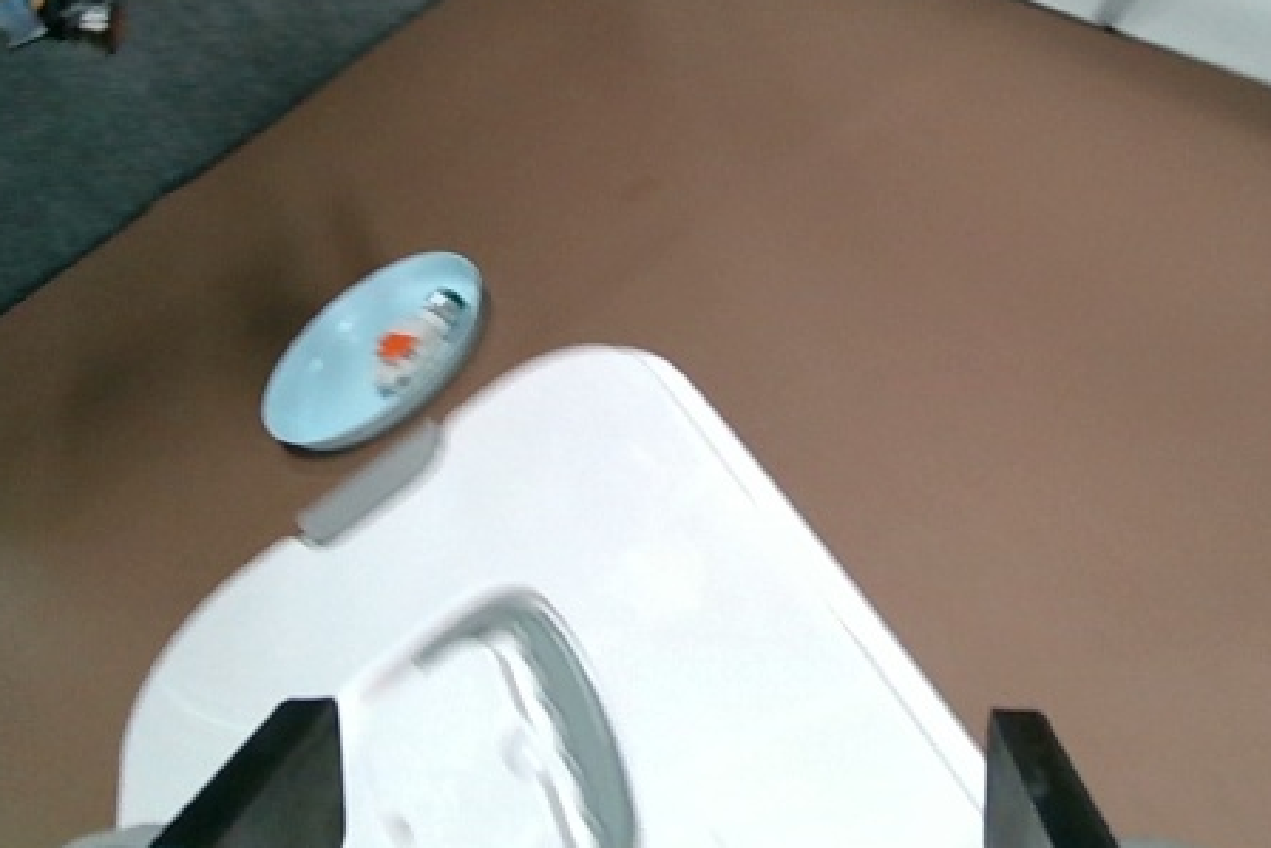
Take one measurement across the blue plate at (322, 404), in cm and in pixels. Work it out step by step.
Actual size: about 18.2 cm
Edge pixels: (286, 443), (468, 261)
Size in the image = sqrt((468 - 286)^2 + (443 - 261)^2) = 257 px
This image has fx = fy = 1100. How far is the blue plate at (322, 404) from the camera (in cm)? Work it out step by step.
Distance = focal length * actual size / size in the image = 1100 * 18.2 / 257 = 77.9 cm
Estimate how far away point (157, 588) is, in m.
0.731
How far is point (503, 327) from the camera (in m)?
0.770
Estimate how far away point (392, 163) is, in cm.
107.3
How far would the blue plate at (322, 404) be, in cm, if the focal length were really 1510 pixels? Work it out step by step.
Distance = focal length * actual size / size in the image = 1510 * 18.2 / 257 = 106.9 cm
